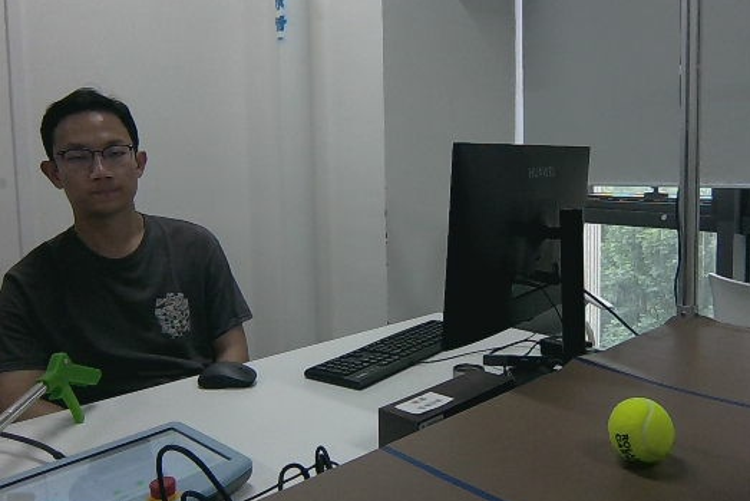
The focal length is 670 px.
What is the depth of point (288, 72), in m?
2.491
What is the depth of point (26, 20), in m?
2.019
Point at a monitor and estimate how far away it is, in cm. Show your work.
Position in the image: (511, 277)
Edge pixels: (513, 326), (519, 145)
Size in pixels = √((519 - 513)² + (326 - 145)²) = 181 px
True size ≈ 31.3 cm
Distance from the camera = focal length × true size / size in pixels = 670 × 31.3 / 181 = 115.9 cm
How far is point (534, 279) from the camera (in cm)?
120.4
